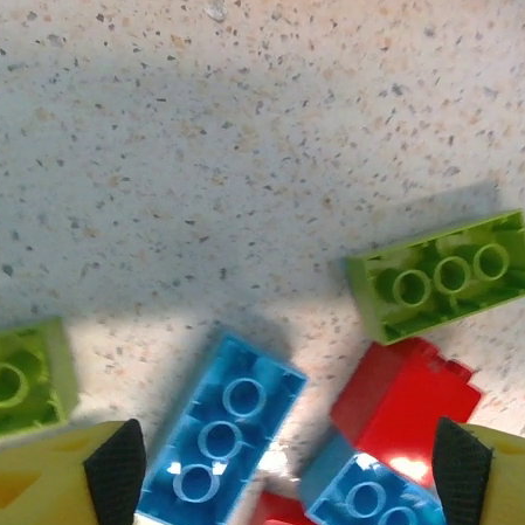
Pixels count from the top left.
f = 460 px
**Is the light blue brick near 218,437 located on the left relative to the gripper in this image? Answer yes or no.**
Yes.

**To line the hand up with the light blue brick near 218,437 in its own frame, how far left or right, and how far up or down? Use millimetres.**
Left by 24 mm and down by 44 mm.

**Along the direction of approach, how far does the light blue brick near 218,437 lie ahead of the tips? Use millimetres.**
Approx. 44 mm.

